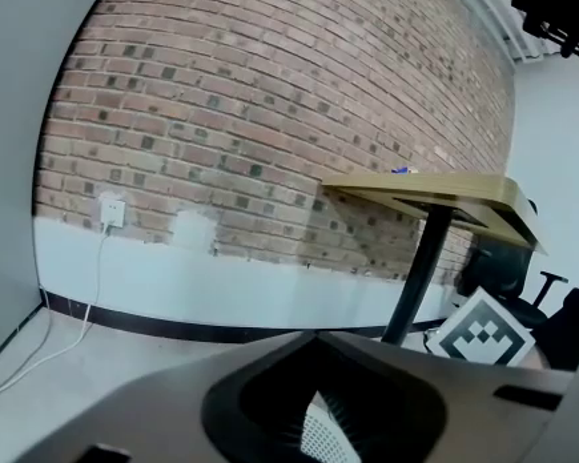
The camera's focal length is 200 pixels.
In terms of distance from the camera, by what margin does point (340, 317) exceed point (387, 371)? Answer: about 87.9 centimeters
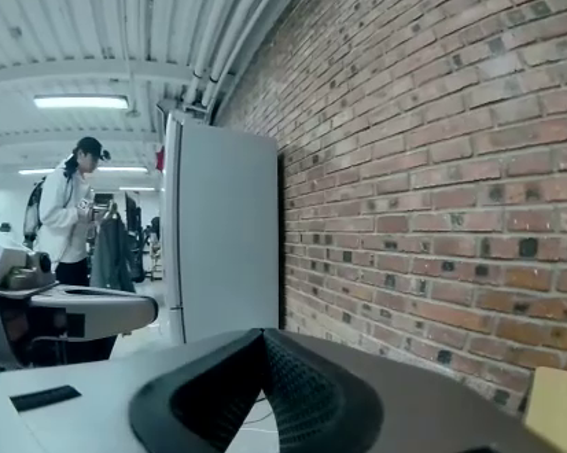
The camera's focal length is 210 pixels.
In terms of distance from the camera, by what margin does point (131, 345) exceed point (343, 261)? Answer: about 58.0 centimeters
